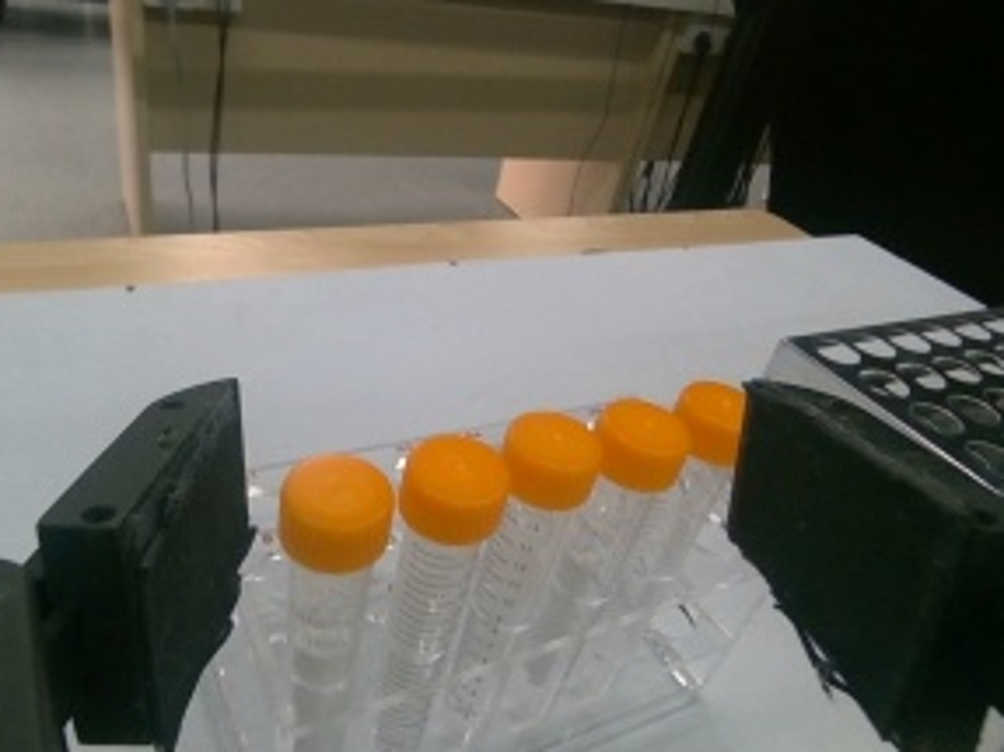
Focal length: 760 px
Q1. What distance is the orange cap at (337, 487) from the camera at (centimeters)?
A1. about 13.8 centimeters

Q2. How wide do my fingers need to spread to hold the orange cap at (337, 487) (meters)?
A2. about 0.019 meters

